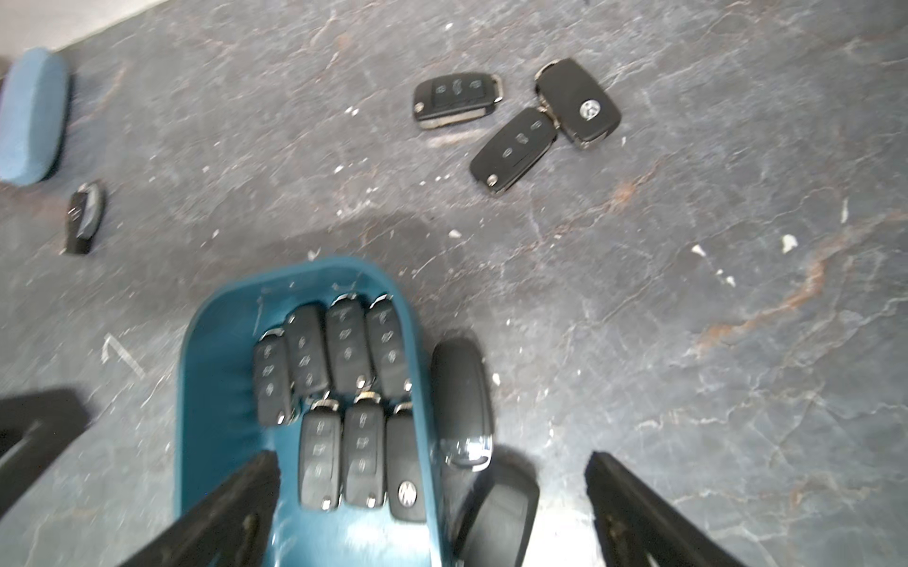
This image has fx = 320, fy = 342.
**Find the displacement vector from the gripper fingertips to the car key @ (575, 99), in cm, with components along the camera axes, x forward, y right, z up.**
(12.9, 9.7, 17.2)

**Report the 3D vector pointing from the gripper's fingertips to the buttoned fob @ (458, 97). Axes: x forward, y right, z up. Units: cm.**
(14.8, 1.6, 18.4)

